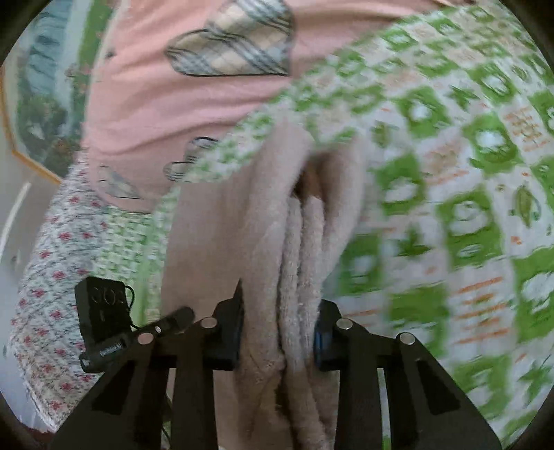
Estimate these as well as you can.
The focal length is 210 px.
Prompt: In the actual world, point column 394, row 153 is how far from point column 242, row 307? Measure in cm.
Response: 14.8 cm

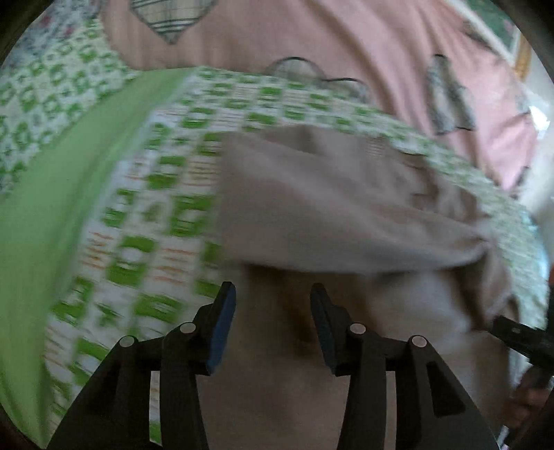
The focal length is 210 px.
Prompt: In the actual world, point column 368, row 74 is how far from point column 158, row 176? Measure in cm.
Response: 39.9 cm

